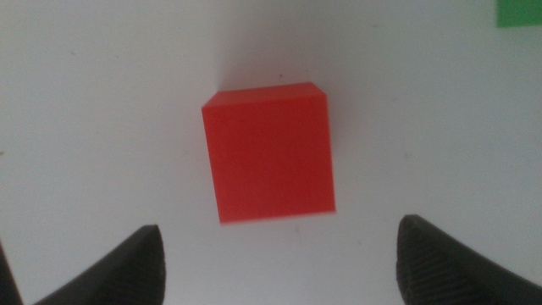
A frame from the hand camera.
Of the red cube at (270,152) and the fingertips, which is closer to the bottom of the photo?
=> The fingertips.
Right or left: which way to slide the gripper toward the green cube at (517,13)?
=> right
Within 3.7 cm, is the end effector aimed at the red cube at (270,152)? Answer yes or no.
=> Yes.
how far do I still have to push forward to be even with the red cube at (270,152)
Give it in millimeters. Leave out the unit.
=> 34
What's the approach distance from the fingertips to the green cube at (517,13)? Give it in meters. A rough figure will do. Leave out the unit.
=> 0.09
